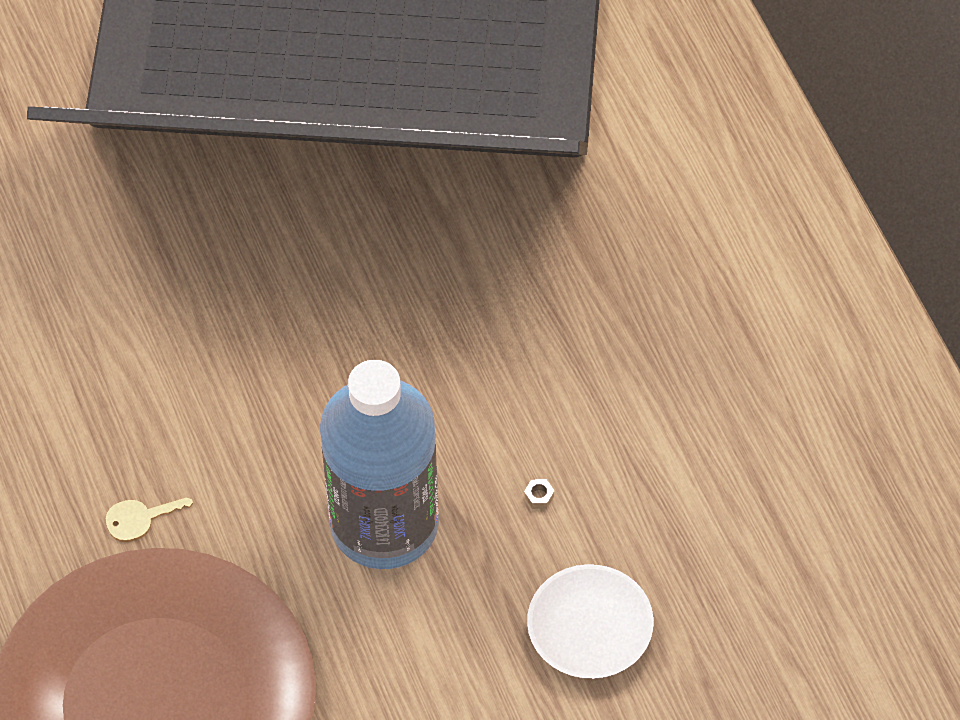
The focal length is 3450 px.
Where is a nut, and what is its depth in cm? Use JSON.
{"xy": [539, 501], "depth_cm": 213.7}
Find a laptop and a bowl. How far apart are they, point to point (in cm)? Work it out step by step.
Laptop: at (348, 72), depth ≈ 229.6 cm
Bowl: at (590, 621), depth ≈ 210.0 cm
Difference across the image ≈ 38.3 cm
Depth difference = 229.6 - 210.0 = 19.6 cm
Straight-line distance = sqrt(difference across the image^2 + depth difference^2) = sqrt(38.3^2 + 19.6^2) = 43.0 cm
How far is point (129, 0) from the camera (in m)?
2.329
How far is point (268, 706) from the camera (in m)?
2.068
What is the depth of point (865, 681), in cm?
208.2
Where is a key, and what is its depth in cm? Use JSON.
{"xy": [137, 518], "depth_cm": 214.0}
